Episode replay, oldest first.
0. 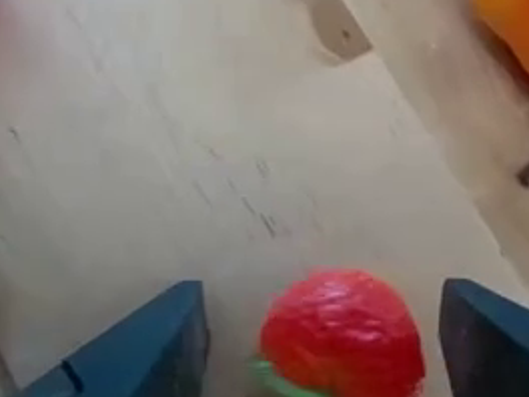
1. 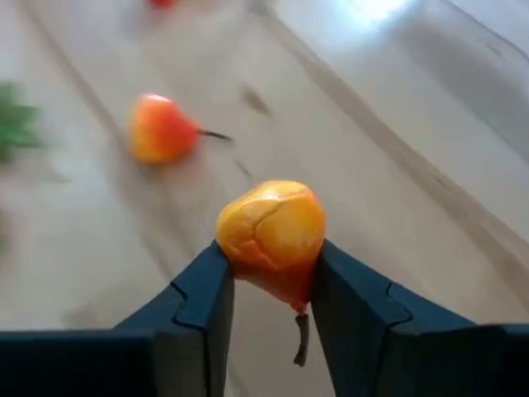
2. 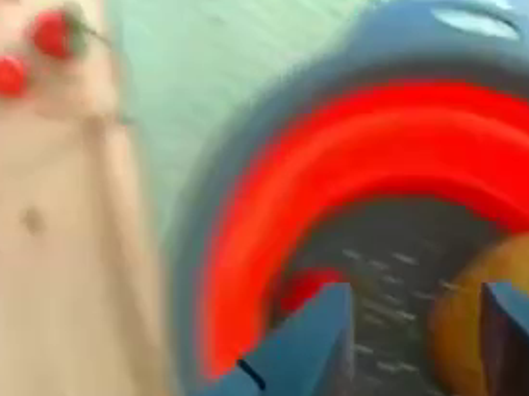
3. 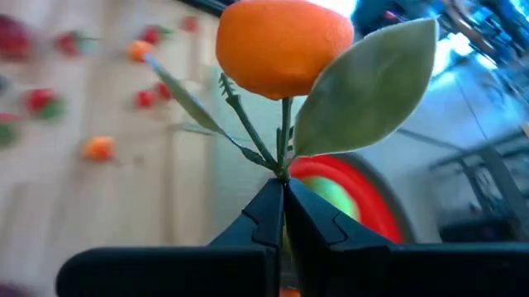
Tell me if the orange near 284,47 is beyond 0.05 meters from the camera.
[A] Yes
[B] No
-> [A] Yes
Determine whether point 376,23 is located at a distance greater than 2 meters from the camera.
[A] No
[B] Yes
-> [B] Yes
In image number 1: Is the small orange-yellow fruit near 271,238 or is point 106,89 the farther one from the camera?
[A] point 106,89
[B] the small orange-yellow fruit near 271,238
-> [A] point 106,89
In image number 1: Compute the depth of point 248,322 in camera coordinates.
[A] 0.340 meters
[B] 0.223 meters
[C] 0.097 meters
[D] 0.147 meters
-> [D] 0.147 meters
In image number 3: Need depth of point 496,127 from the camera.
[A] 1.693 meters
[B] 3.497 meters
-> [B] 3.497 meters
